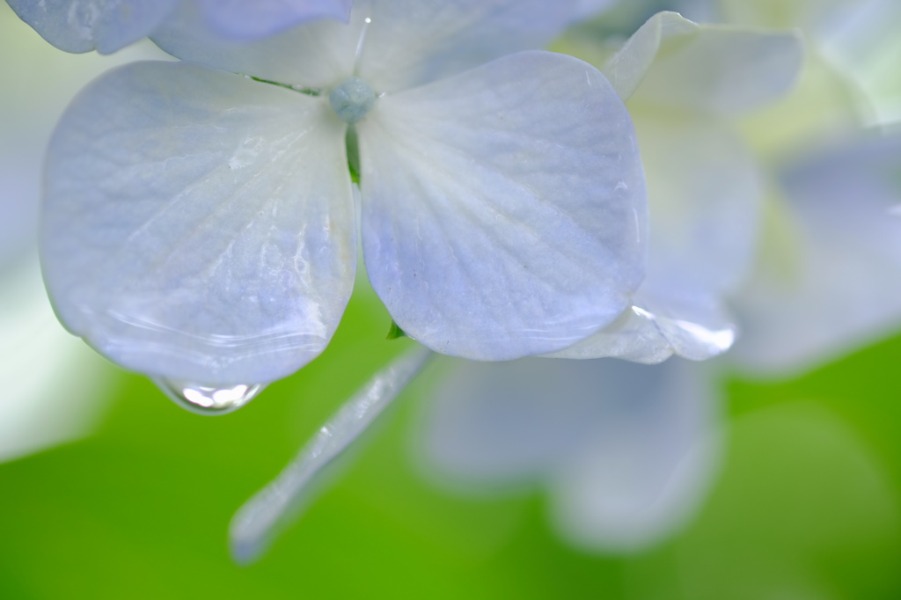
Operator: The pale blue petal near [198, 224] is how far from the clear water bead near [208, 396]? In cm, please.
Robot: 0.8 cm.
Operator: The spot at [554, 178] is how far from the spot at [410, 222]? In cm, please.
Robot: 0.8 cm.
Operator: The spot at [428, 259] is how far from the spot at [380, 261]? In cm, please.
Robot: 0.3 cm.
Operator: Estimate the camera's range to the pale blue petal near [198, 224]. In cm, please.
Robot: 6.4 cm.
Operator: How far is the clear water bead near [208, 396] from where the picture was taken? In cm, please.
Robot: 6.3 cm.
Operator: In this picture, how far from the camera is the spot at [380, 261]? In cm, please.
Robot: 6.7 cm.
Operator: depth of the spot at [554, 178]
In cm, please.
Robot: 6.5 cm.
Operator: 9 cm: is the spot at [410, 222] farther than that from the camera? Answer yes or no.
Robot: No.
